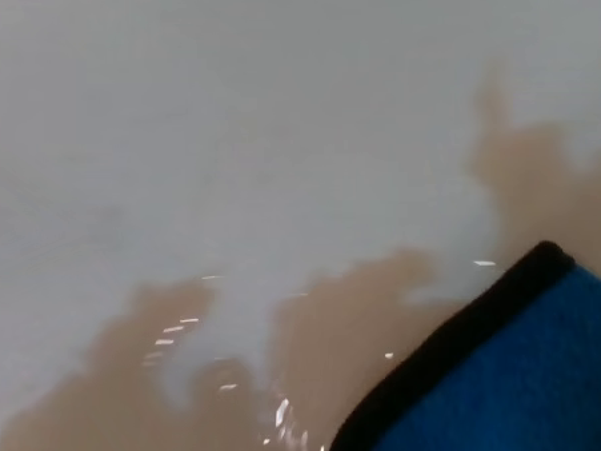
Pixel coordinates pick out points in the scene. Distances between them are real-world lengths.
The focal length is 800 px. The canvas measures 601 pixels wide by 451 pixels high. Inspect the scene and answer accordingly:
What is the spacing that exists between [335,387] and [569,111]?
8.9cm

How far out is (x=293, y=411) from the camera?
0.194 meters

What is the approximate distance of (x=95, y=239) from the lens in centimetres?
21.0

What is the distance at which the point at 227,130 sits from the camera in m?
0.209

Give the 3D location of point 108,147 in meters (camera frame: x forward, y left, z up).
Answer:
(0.214, 0.050, 0.020)

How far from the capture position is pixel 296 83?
0.687ft

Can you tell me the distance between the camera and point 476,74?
0.666 feet

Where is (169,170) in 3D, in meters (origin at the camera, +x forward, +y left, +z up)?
(0.209, 0.033, 0.014)

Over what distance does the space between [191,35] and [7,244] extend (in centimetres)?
7.2

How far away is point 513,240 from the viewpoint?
19.2 cm

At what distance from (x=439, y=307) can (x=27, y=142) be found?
0.380 feet

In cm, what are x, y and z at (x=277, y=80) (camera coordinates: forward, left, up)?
(21.0, 0.6, 3.8)

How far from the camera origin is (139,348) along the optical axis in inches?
7.99

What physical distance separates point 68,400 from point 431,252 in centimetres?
9.6

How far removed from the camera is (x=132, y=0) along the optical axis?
0.722 feet

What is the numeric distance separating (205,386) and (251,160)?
57 millimetres

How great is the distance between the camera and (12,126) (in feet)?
0.723
